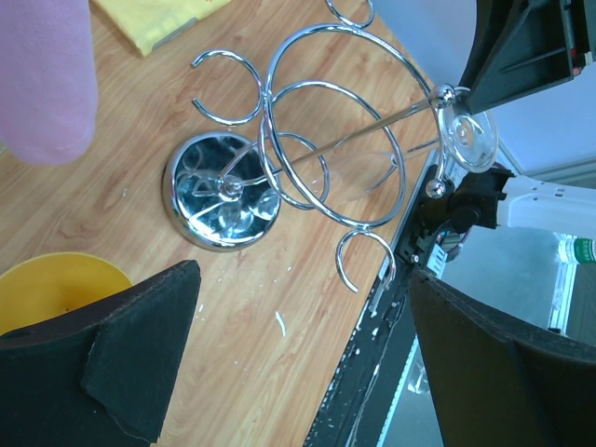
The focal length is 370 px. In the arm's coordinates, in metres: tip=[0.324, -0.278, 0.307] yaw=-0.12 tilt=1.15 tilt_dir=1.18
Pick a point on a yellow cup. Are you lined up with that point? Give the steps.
Yellow cup: at (48, 286)
Going straight down, the gripper lands at: (167, 286)
Error right in the image ≈ -0.100 m
Error up in the image ≈ -0.006 m
Image right, in the arm's axes = (cos(yaw), sin(yaw)) = (cos(-0.12), sin(-0.12)) = (0.993, -0.120)
Image up, in the arm's axes = (-sin(yaw), cos(yaw)) = (0.120, 0.993)
Move = error right × image right + error up × image up = -0.100 × (0.993, -0.120) + (-0.006) × (0.120, 0.993) = (-0.100, 0.006) m
Target = tip + move = (0.324, -0.278) + (-0.100, 0.006) = (0.224, -0.272) m
Length of the move = √((-0.100)² + 0.006²) = 0.100 m
Lined up (within 0.02 m)? 0.100 ≥ 0.02, so no
